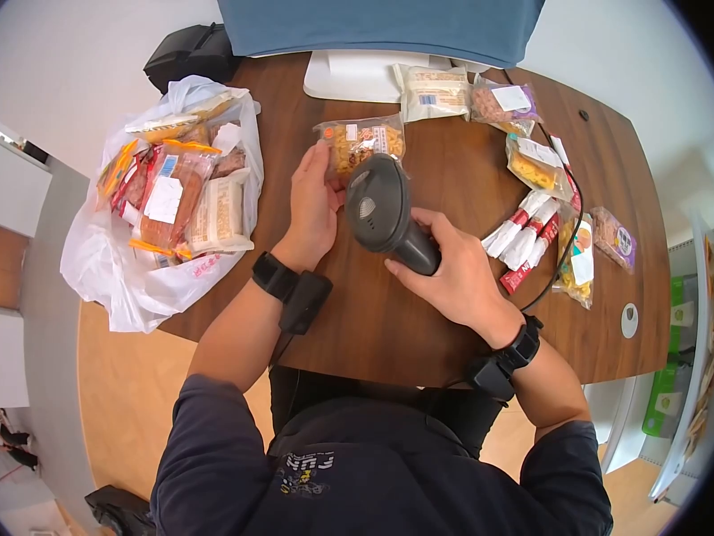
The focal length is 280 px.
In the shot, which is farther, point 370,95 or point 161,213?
point 370,95

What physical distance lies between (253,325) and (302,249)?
0.099 metres

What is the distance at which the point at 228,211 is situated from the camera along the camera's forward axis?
0.318m

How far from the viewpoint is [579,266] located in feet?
0.926

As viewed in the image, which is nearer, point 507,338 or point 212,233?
point 507,338

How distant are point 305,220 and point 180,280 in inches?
7.28

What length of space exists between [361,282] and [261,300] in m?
0.123

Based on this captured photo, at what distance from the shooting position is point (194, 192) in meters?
0.292

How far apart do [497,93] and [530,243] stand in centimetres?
22.2

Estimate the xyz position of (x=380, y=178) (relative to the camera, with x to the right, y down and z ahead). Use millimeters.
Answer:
(22, -79, 236)

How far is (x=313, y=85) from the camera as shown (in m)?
0.386

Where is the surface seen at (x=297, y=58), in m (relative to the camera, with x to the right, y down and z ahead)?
(-0.107, -0.406, 0.410)

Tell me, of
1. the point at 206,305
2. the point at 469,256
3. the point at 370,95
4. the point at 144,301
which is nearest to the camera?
the point at 469,256

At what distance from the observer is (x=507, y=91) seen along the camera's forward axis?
0.998ft

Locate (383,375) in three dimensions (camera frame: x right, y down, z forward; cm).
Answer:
(3.4, 13.0, 31.8)

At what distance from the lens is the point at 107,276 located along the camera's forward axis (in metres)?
0.236

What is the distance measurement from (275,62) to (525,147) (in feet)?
1.567

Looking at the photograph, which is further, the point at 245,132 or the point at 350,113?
the point at 350,113

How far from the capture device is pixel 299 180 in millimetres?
295

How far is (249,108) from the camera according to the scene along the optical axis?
35.4cm

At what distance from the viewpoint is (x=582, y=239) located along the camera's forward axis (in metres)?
0.287

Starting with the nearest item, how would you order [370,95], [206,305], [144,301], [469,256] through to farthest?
1. [469,256]
2. [144,301]
3. [206,305]
4. [370,95]

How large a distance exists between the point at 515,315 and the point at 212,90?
0.574 meters
